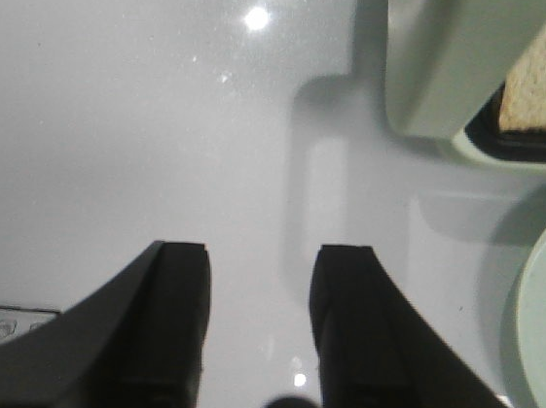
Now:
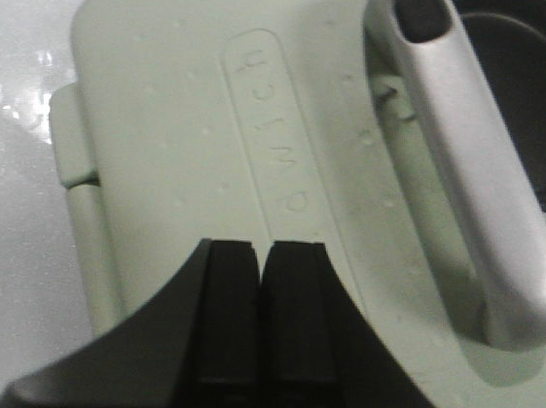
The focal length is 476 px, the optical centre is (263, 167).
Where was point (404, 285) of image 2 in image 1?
out of view
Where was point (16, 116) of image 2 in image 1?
out of view
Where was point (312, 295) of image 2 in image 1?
on the gripper
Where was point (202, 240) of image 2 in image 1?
on the gripper
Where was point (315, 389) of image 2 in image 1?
on the gripper
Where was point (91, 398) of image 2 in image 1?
on the gripper
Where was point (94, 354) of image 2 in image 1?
on the gripper
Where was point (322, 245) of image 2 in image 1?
on the gripper
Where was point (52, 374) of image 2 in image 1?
on the gripper
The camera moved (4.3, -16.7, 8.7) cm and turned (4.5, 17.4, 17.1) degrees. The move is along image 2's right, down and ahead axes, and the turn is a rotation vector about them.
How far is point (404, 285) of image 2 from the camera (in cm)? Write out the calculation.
Match in image 1: out of view, so can't triangulate
Estimated depth ≈ 20.4 cm
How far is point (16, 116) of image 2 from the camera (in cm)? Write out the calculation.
Match in image 1: out of view, so can't triangulate
Estimated depth ≈ 31.7 cm
